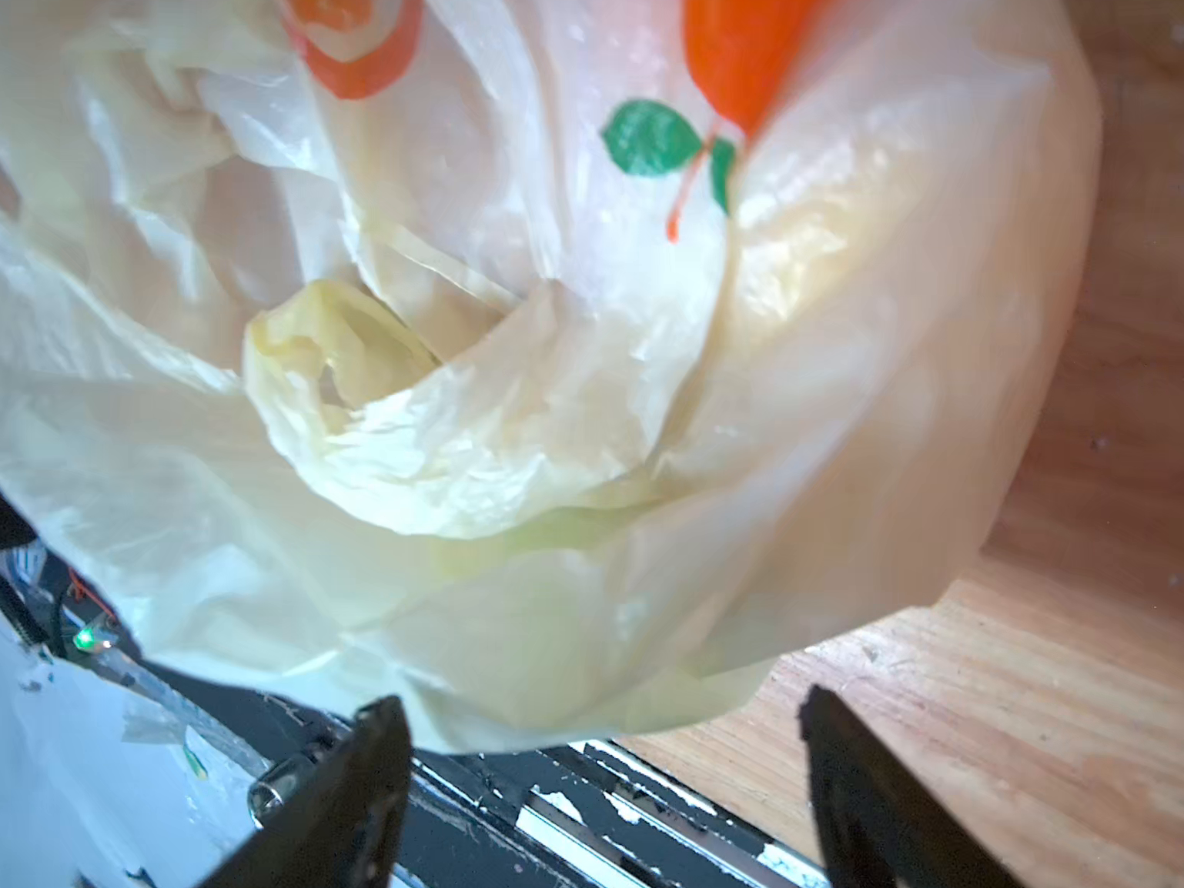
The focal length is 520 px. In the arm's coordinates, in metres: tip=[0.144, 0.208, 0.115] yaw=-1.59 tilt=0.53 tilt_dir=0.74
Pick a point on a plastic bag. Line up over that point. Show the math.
Plastic bag: pixel (511, 352)
Going straight down, the gripper lands at: (604, 718)
Gap right in the picture: about -0.029 m
Gap up in the picture: about 0.063 m
Picture right, in the arm's axes = (cos(yaw), sin(yaw)) = (cos(-1.59), sin(-1.59)) = (-0.019, -1.000)
Picture up, in the arm's axes = (-sin(yaw), cos(yaw)) = (1.000, -0.019)
Move = gap right * picture right + gap up * picture up = -0.029 * (-0.019, -1.000) + 0.063 * (1.000, -0.019) = (0.064, 0.028) m
Goal = tip + move = (0.144, 0.208) + (0.064, 0.028) = (0.208, 0.236) m
Distance to move = sqrt(0.064^2 + 0.028^2) = 0.070 m
Lined up already (within 0.02 m)? 0.070 >= 0.02, so no
